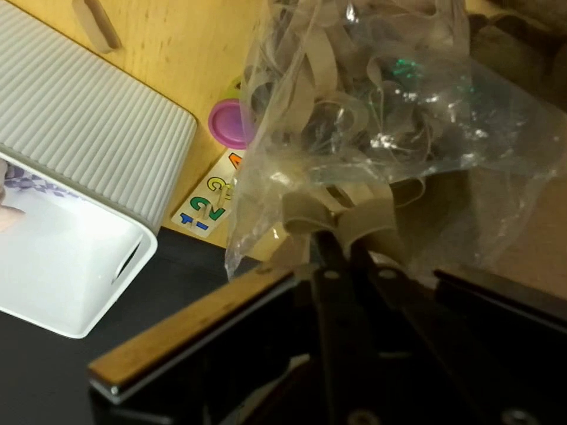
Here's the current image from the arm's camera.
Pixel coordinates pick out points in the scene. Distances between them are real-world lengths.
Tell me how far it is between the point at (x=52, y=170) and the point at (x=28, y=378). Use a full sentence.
The distance from the point at (x=52, y=170) to the point at (x=28, y=378) is 16 inches.
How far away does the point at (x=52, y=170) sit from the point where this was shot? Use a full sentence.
Relative to the camera, the point at (x=52, y=170) sits at a depth of 12 inches.
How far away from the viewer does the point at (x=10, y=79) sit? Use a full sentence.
The camera is separated from the point at (x=10, y=79) by 13 inches.
